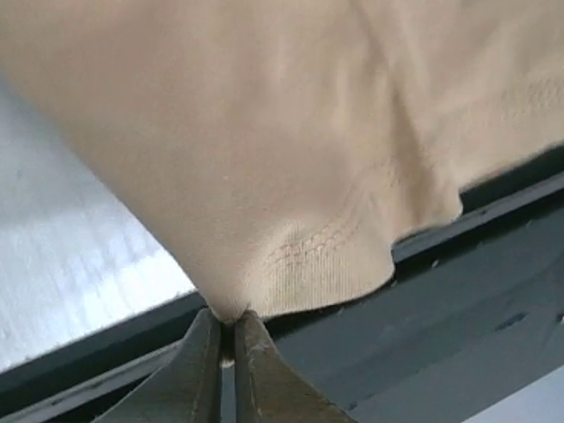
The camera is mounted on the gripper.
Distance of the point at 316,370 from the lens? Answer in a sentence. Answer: The camera is separated from the point at 316,370 by 25.8 centimetres.
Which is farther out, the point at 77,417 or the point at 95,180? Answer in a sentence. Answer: Comparing the point at 95,180 and the point at 77,417, the more distant object is the point at 77,417.
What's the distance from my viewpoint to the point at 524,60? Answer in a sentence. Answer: The depth of the point at 524,60 is 21.1 centimetres.
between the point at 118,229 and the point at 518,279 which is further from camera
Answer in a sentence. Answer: Of the point at 118,229 and the point at 518,279, the one with the larger depth is the point at 518,279.
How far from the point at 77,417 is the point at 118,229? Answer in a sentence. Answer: The point at 118,229 and the point at 77,417 are 7.9 centimetres apart.
